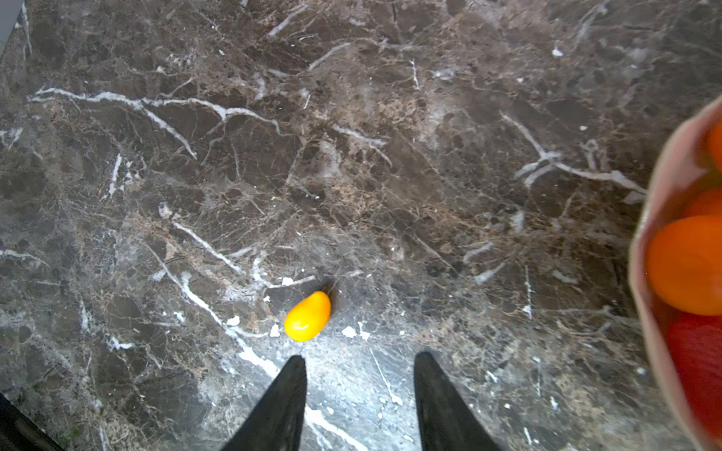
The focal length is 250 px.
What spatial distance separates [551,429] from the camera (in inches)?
6.67

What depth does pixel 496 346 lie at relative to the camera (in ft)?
0.59

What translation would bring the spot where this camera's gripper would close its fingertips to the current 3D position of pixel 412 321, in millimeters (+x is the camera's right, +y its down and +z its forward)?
(40, 19, 96)

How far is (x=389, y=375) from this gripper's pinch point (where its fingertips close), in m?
0.11

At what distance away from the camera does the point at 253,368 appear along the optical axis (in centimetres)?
21.1

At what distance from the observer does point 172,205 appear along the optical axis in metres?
0.24

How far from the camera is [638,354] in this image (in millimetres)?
164

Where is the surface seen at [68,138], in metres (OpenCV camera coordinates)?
(-0.312, -0.085, 0.269)

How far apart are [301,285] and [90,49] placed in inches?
13.37

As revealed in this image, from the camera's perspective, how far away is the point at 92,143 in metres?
0.26

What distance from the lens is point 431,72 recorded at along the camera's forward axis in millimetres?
204

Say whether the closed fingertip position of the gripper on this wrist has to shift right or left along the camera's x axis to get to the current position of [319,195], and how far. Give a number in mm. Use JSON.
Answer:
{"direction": "left", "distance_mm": 33}

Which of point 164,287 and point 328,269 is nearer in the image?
point 328,269

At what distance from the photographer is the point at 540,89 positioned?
0.618 feet

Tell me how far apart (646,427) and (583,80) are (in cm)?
22.2

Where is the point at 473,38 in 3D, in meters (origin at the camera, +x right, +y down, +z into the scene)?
(0.089, -0.137, 0.201)

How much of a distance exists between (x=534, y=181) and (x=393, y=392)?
0.588 ft

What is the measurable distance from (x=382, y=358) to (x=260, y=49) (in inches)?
10.83

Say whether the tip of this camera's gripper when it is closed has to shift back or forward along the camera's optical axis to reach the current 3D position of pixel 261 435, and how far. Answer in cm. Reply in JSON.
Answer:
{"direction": "back", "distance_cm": 3.5}

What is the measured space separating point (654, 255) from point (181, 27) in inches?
15.88

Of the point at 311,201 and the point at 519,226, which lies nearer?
the point at 519,226

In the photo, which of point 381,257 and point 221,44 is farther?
point 221,44

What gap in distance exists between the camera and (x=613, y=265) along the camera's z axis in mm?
171

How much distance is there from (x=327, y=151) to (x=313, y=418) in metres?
0.20

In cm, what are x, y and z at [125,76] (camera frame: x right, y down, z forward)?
(-24.5, -14.3, 26.2)
